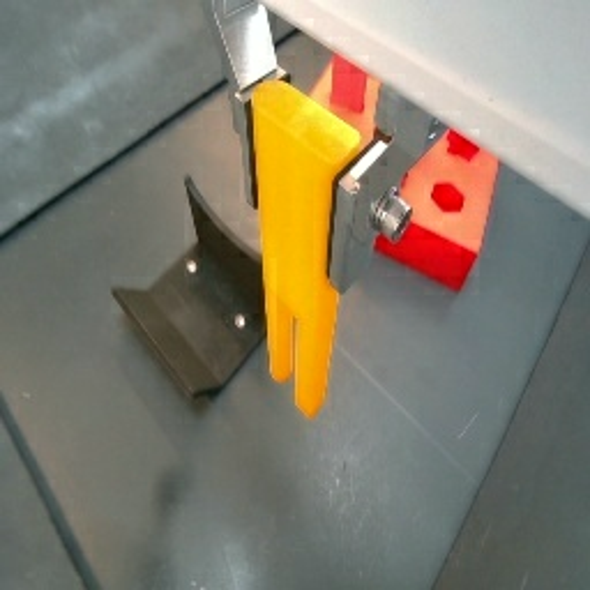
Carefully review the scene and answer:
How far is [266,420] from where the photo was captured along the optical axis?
0.323 meters

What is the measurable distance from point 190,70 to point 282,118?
0.472 meters

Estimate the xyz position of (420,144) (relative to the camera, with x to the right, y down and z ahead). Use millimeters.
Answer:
(35, -30, 94)

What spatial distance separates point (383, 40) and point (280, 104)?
2.11 inches

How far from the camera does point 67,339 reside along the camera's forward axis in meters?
0.358

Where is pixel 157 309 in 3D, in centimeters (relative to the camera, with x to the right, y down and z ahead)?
(-13.1, 1.2, 36.1)

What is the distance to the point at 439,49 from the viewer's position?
0.067 meters

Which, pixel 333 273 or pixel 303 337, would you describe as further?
pixel 303 337

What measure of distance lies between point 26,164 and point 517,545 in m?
0.557

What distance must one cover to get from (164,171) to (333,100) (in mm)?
225

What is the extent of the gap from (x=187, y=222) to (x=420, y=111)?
1.223 feet

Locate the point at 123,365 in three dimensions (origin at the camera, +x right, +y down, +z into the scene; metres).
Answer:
(-0.159, 0.051, 0.346)

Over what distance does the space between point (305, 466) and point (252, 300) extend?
13.3cm

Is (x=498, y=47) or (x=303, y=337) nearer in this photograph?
(x=498, y=47)

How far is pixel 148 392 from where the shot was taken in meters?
0.334

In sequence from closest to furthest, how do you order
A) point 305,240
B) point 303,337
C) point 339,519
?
point 305,240 → point 303,337 → point 339,519

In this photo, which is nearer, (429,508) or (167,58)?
(429,508)

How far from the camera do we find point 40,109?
429 mm

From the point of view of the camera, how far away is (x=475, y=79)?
0.065m

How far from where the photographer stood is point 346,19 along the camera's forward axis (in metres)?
0.080

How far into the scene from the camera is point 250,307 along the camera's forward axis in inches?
14.44

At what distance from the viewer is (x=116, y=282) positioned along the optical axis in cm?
38.9

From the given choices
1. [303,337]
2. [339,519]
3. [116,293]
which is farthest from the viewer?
[116,293]
